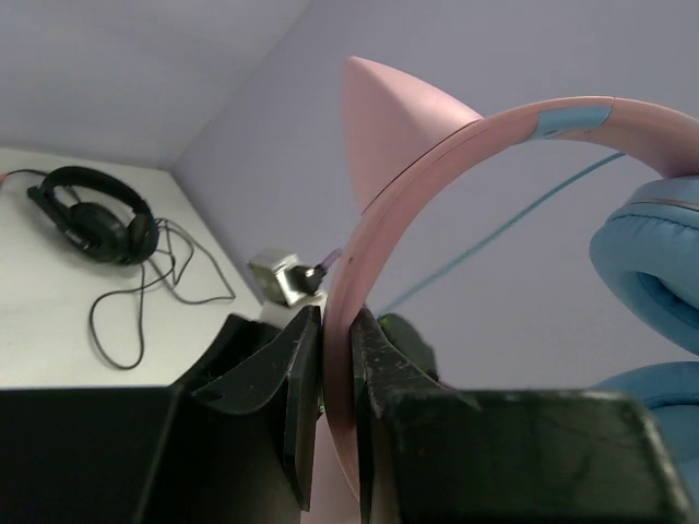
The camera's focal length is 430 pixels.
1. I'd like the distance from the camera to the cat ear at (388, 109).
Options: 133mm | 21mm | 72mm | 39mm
133mm
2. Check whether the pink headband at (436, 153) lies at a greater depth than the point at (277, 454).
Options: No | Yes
Yes
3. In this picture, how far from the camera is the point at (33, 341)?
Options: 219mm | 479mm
479mm
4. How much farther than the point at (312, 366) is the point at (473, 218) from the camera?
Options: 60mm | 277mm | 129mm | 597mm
597mm
